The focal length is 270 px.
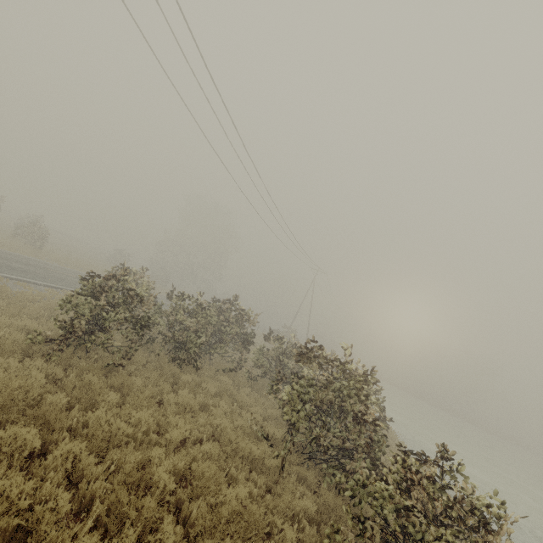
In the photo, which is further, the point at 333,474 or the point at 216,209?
the point at 216,209

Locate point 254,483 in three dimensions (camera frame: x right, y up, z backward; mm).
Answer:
(-390, -4742, -6082)

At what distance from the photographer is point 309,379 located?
23.6ft

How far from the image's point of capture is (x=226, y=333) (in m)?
12.9

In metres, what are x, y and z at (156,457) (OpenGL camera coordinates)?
(-2.30, -3.73, -5.44)

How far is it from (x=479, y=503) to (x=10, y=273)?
63.3 feet

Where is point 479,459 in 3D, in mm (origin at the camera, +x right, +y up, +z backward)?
(18305, -16515, -23859)

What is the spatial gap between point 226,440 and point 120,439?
257 centimetres

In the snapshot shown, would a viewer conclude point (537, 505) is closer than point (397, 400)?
Yes

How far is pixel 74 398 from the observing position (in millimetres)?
6465

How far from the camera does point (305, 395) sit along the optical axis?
704 cm

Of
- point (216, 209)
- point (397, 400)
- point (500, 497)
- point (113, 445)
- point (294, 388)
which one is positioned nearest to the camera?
point (113, 445)

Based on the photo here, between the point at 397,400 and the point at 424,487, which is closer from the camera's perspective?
the point at 424,487

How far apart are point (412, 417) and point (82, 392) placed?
3329 cm

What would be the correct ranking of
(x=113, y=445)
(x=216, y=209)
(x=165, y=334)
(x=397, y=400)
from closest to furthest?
(x=113, y=445) → (x=165, y=334) → (x=397, y=400) → (x=216, y=209)

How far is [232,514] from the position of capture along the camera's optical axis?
15.7ft

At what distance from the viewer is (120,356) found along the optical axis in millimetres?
9602

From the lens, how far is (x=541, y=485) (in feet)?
82.6

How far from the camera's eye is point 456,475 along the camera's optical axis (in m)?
15.3

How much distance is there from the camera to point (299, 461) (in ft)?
26.5
